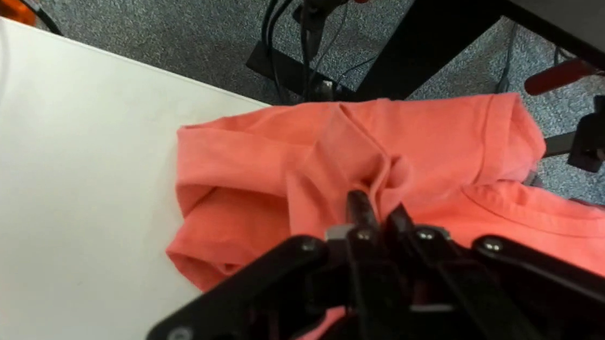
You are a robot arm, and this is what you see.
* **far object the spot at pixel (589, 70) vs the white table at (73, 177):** spot at pixel (589, 70)
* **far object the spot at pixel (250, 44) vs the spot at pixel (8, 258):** spot at pixel (250, 44)
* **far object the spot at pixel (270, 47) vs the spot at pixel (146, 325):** spot at pixel (270, 47)
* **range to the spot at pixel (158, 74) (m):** 0.285
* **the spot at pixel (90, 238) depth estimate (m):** 0.273
